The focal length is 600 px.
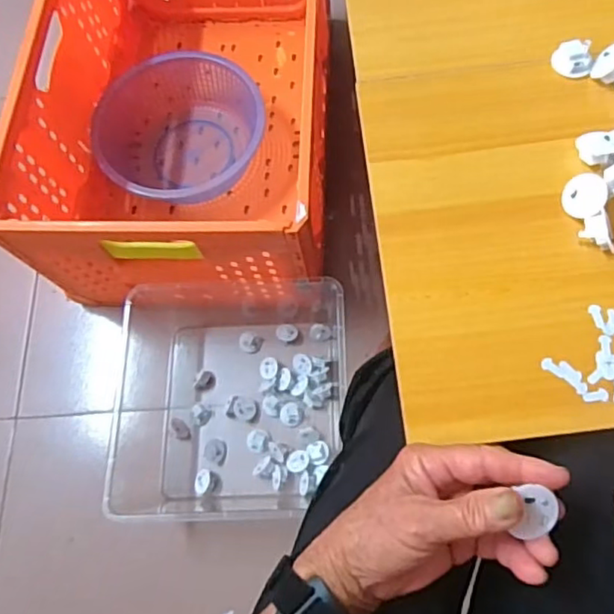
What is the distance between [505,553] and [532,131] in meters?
0.313

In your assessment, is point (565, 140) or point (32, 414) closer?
point (565, 140)

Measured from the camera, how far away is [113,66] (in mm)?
1082

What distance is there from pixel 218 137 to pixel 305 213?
17.79 inches

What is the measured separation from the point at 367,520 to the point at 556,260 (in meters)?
0.225

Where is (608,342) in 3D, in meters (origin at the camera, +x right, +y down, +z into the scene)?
(0.209, 0.023, 0.407)

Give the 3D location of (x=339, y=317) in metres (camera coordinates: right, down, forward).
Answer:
(0.046, 0.011, 0.819)

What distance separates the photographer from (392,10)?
509 mm

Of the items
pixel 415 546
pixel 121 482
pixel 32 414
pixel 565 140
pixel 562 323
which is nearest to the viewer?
pixel 415 546

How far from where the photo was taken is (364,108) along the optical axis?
48.1cm

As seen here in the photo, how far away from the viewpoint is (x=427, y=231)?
445mm

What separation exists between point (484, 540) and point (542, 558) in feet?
0.128

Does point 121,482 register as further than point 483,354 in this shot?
Yes

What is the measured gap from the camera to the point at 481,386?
41.2cm

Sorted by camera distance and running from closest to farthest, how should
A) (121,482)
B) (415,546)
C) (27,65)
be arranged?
(415,546) → (27,65) → (121,482)

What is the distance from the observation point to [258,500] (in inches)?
34.96

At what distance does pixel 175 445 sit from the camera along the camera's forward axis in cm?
92.0

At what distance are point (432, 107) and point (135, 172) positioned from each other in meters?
0.702

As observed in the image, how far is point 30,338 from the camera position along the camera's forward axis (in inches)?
39.65

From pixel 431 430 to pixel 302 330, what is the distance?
53.8 cm

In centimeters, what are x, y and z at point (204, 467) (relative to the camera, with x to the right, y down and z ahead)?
(-14.4, 22.5, 90.2)

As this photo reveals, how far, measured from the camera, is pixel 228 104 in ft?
3.496

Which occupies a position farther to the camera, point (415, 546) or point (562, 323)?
point (562, 323)
